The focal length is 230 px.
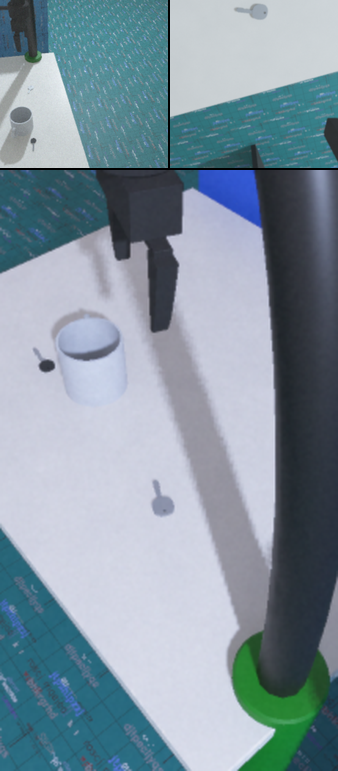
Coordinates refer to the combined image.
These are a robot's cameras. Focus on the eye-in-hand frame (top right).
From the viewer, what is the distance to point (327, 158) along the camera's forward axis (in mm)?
1790

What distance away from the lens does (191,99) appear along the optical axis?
446 mm

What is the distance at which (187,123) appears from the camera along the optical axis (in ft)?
4.98

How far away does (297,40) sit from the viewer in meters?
0.40

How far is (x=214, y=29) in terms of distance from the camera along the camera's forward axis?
0.37 meters

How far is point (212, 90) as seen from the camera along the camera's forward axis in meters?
0.44
